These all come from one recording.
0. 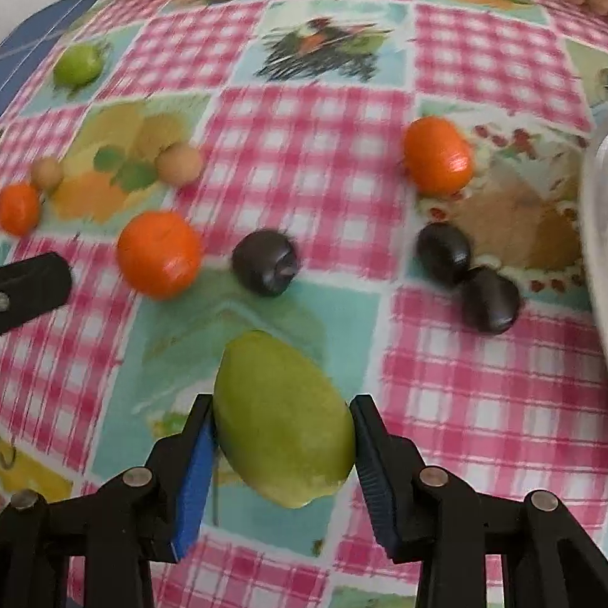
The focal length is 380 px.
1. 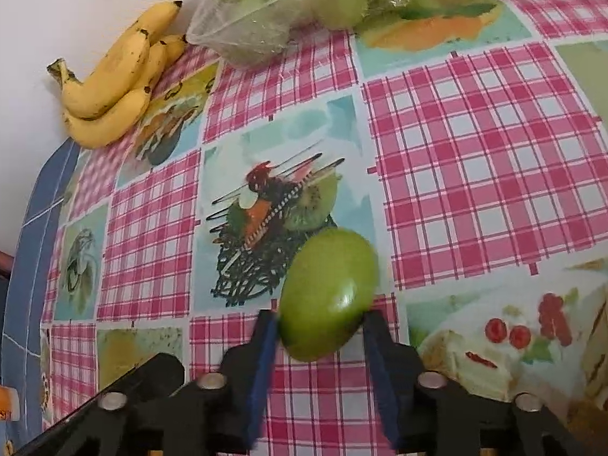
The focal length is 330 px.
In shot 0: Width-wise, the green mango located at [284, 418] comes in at 3.8 cm.
